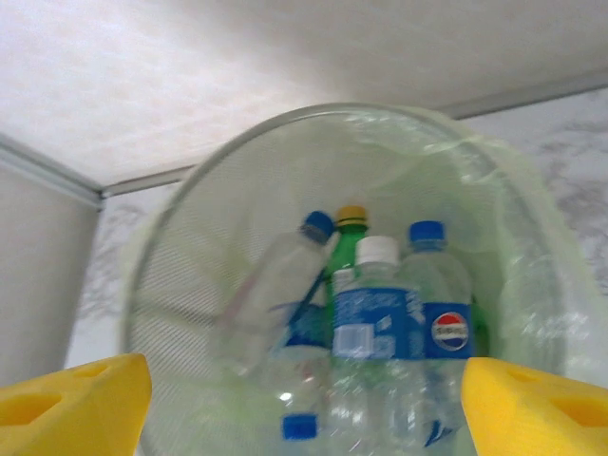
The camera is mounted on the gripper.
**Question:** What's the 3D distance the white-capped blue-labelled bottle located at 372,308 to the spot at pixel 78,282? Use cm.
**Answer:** around 75.6 cm

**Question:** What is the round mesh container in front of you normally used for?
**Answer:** Holding rubbish or recycling

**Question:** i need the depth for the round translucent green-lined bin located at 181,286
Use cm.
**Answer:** around 29.9 cm

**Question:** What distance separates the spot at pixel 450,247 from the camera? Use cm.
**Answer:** around 31.5 cm

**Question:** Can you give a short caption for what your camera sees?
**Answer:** Several plastic bottles stand and lie inside a round mesh bin with a thin, pale green liner.

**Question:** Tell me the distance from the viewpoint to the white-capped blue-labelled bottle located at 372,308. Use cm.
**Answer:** around 24.5 cm

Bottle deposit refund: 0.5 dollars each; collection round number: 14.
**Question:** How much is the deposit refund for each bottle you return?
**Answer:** 0.5 dollars

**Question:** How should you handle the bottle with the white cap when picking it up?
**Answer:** Grip it gently around its body or cap so the thin plastic doesn't get crushed.

